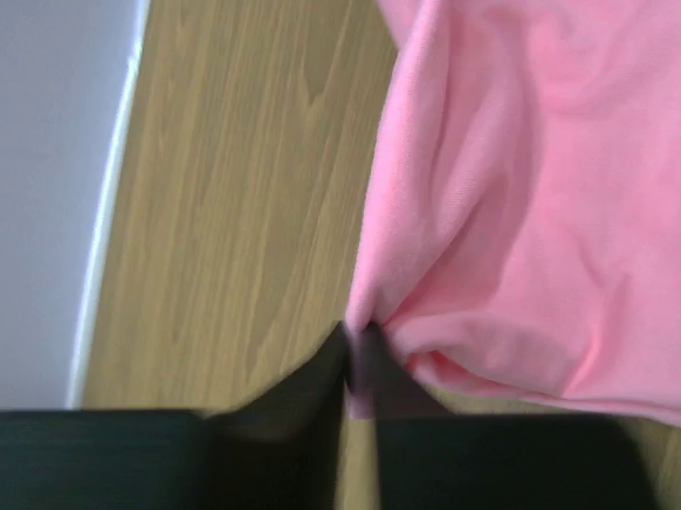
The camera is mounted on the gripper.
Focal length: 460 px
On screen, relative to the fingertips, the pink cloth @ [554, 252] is higher.
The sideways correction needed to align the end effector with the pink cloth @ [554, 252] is 7.5 cm to the right.
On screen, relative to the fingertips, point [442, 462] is lower.
